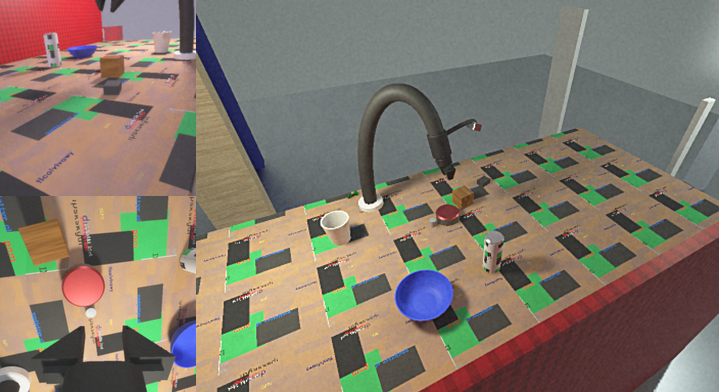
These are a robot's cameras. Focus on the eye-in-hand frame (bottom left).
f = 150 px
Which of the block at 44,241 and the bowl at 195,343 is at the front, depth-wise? block
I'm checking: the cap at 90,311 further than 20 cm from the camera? Yes
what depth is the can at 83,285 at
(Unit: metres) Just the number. 0.299
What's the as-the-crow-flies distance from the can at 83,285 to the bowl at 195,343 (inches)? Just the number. 15.6
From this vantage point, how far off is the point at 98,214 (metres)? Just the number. 0.291
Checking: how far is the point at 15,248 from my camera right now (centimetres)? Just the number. 29.0
